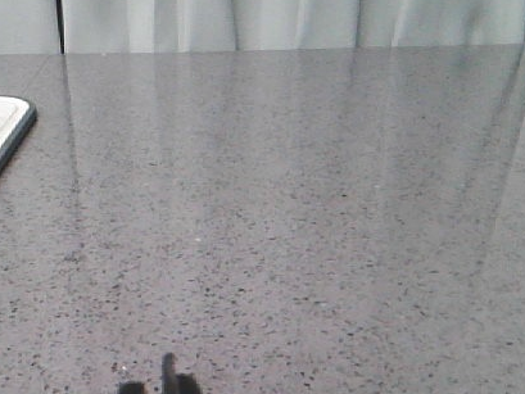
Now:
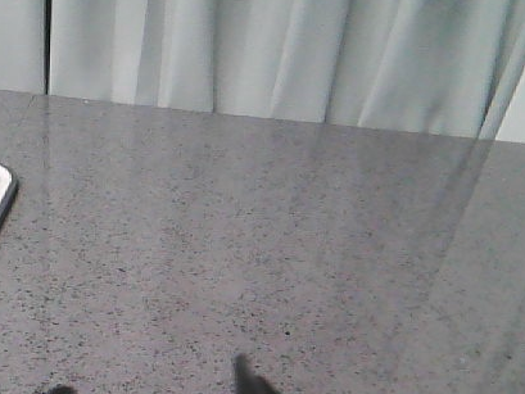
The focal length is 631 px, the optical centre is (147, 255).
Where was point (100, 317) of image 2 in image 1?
[132, 199]
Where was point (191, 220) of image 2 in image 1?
[224, 123]
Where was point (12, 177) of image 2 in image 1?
[29, 105]
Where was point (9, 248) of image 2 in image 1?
[30, 157]
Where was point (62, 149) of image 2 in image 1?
[81, 87]
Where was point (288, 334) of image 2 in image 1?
[345, 196]
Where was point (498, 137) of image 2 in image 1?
out of view
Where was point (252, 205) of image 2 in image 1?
[288, 109]
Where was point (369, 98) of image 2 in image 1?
[401, 12]
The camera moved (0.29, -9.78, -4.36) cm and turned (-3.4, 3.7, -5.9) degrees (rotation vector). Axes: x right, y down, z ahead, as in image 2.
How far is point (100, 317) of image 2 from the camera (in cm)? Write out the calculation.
In image 1: (132, 199)
Lens distortion: small
Without the rotation = (132, 199) rotated by (3.4, -3.7, 5.9) degrees = (99, 157)
Disparity in y = 157 − 317 = -160 px
Pixels from centre = 157 − 255 = -98 px
Depth = (focal length × move down − pixels from centre × move ahead) ÷ disparity = (631 × (-9.78) − (-98) × (-4.36)) ÷ (-160) = (-6171.18 − 427.28) ÷ (-160) = -6598.46 ÷ (-160) = 41.2 cm
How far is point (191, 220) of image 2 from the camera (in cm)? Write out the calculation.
In image 1: (224, 123)
Lens distortion: small
Without the rotation = (224, 123) rotated by (3.4, -3.7, 5.9) degrees = (199, 91)
Disparity in y = 91 − 220 = -129 px
Pixels from centre = 91 − 255 = -164 px
Depth = (focal length × move down − pixels from centre × move ahead) ÷ disparity = (631 × (-9.78) − (-164) × (-4.36)) ÷ (-129) = (-6171.18 − 715.04) ÷ (-129) = -6886.22 ÷ (-129) = 53.4 cm
